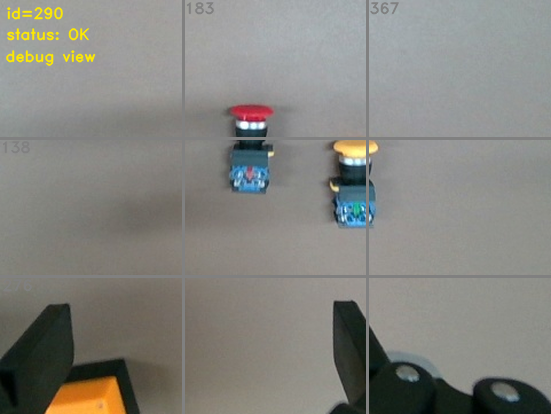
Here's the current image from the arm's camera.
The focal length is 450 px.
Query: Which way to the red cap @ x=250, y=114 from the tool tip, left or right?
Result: right
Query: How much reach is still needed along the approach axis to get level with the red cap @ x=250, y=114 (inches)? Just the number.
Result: 9.2
